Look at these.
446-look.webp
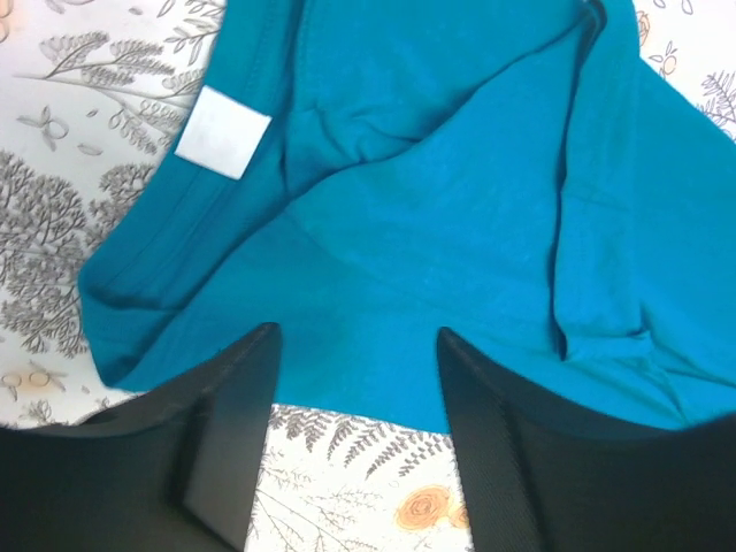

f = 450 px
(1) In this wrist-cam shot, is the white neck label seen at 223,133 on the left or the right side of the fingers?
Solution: left
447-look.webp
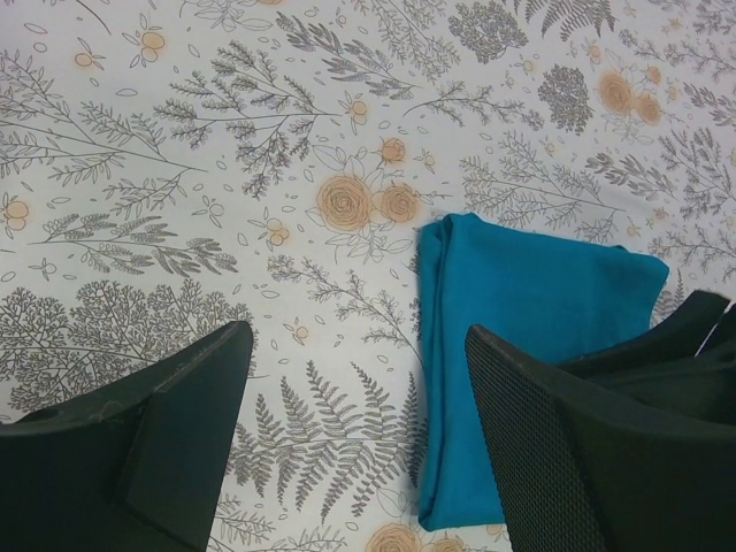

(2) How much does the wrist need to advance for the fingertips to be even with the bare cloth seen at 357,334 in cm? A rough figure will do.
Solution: 8 centimetres
